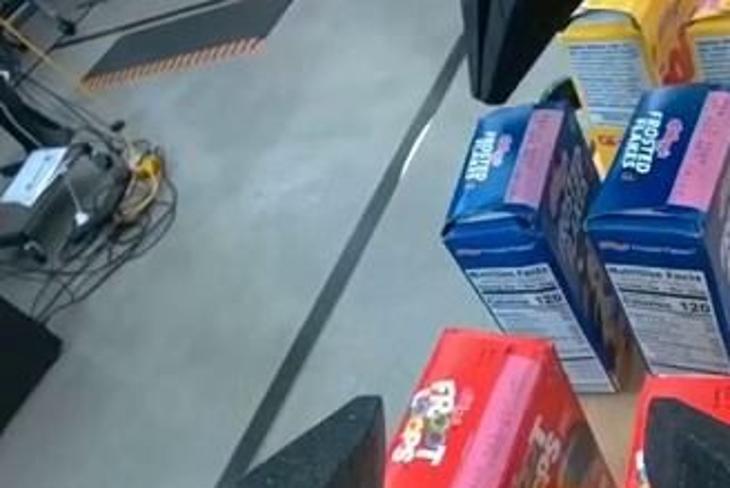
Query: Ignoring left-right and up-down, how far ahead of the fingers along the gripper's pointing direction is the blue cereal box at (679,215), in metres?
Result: ~0.13 metres
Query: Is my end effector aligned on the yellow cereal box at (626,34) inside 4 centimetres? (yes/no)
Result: No
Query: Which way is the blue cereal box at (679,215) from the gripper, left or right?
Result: Right
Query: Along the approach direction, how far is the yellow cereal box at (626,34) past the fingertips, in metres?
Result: ~0.23 metres
